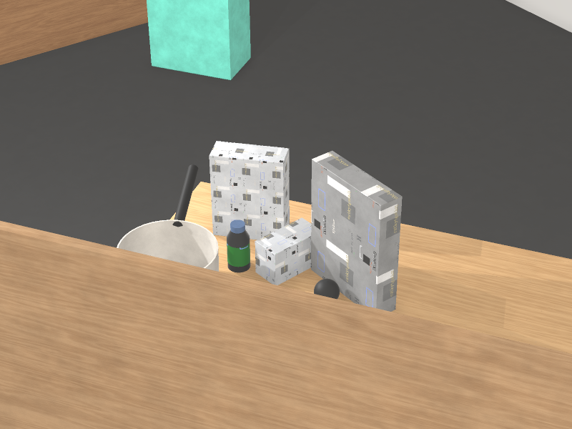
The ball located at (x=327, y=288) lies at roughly 2.36 metres from the camera.
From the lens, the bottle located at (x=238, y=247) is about 2.44 metres away.
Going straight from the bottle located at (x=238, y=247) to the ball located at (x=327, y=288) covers 0.21 metres.
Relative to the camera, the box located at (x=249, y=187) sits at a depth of 2.50 metres.
